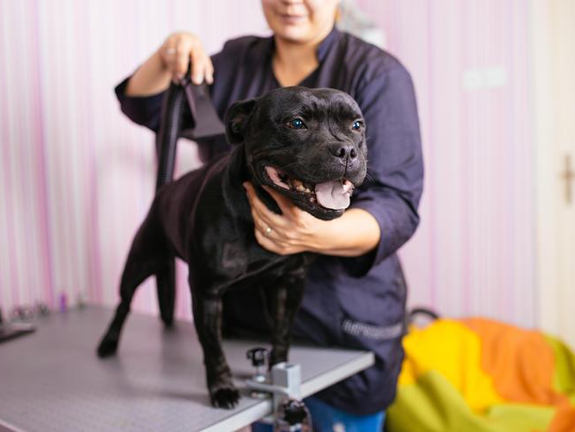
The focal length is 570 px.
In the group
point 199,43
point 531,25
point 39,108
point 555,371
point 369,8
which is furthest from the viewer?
point 369,8

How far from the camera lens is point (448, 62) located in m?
2.80

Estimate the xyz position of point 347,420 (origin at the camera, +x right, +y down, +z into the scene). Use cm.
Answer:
(12, 40, 113)

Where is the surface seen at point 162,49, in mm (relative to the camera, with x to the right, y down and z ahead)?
(-226, -302, 1037)

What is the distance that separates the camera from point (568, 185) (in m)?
2.55

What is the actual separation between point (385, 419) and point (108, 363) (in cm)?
106

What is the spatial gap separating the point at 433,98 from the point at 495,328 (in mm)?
1181

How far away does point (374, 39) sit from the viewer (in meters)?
2.72

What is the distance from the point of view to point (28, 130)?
162cm

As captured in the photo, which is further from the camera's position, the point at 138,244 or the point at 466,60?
the point at 466,60

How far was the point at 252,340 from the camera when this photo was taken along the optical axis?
1.18m

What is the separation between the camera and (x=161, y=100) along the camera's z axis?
1160 millimetres

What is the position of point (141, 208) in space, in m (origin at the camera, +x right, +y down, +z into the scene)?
(-0.51, -0.03, 1.98)

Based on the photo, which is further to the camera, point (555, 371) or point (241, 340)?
point (555, 371)

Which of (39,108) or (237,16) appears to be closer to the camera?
(39,108)

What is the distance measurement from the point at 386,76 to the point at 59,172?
112cm

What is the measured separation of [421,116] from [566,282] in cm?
105

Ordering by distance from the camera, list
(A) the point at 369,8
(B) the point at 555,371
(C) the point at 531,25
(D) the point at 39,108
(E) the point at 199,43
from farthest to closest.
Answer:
(A) the point at 369,8 > (C) the point at 531,25 > (B) the point at 555,371 > (D) the point at 39,108 > (E) the point at 199,43

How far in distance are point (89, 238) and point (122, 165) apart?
274 millimetres

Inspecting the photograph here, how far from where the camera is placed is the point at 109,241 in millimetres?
1853

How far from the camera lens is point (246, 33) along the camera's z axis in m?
2.41

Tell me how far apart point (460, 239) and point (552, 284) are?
453mm

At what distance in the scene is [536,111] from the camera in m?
2.55
